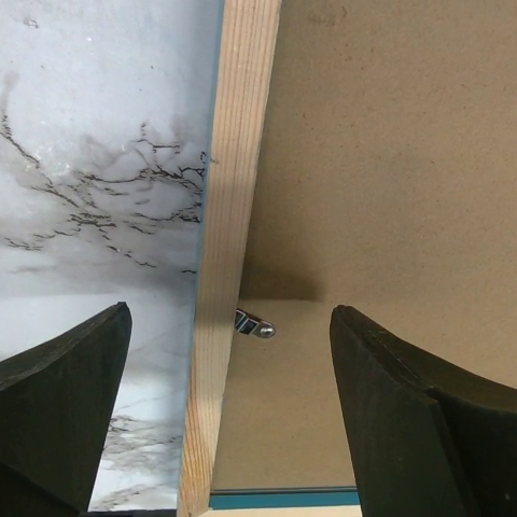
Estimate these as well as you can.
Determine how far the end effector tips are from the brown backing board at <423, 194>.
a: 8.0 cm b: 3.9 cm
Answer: a
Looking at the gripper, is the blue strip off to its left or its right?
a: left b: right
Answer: b
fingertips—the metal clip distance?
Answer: 1.4 cm
